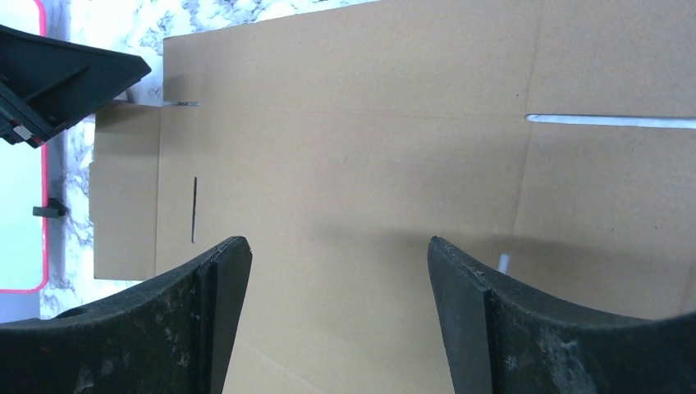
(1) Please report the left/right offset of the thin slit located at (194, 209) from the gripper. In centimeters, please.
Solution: left by 13.4
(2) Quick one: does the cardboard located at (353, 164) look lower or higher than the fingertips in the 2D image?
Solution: Higher.
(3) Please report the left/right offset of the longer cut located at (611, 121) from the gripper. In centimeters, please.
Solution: right by 10.9
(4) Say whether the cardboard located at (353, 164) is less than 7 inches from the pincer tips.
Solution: Yes.
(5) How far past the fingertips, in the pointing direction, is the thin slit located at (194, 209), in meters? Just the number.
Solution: 0.116
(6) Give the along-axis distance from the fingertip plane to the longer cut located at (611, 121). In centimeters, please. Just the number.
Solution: 3.2
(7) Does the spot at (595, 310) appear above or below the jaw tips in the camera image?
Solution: Below.
